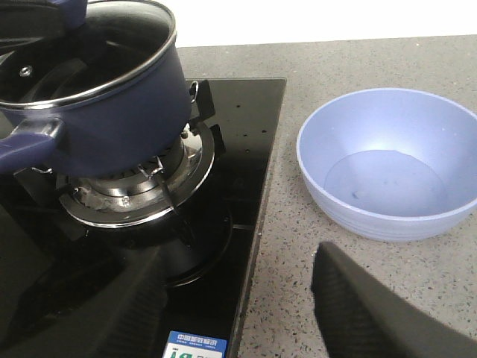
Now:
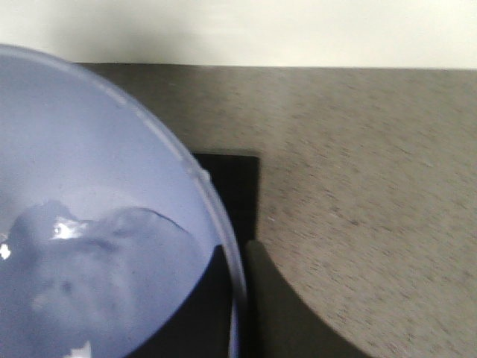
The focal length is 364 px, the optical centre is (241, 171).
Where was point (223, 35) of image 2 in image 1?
[266, 15]
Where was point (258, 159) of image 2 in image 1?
[285, 82]
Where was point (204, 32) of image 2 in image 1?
[253, 12]
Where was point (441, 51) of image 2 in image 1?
[426, 27]
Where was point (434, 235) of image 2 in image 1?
hidden
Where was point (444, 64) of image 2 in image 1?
[429, 34]
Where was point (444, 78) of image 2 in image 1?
[429, 41]
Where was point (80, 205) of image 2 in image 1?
out of view
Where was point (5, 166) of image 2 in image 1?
out of view
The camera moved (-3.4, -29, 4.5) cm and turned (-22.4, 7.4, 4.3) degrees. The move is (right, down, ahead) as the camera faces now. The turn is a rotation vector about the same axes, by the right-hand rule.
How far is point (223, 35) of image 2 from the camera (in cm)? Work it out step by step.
Same point in image 1: (266, 15)
Lens distortion: small
Corrected for the turn = (266, 15) rotated by (22.4, -7.4, -4.3) degrees = (197, -201)
Parallax in y = -201 - 35 = -236 px
Pixels from centre = -201 - 171 = -372 px
Depth = (focal length × move down - pixels from centre × move ahead) / parallax = (364 × (-29) - (-372) × 4.5) / (-236) = (-10556 - (-1674)) / (-236) = -8882 / (-236) = 37.6 cm
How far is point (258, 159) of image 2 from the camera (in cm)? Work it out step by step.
Same point in image 1: (285, 82)
Lens distortion: small
Corrected for the turn = (285, 82) rotated by (22.4, -7.4, -4.3) degrees = (227, -96)
Parallax in y = -96 - 159 = -255 px
Pixels from centre = -96 - 171 = -267 px
Depth = (focal length × move down - pixels from centre × move ahead) / parallax = (364 × (-29) - (-267) × 4.5) / (-255) = (-10556 - (-1201.5)) / (-255) = -9354.5 / (-255) = 36.7 cm
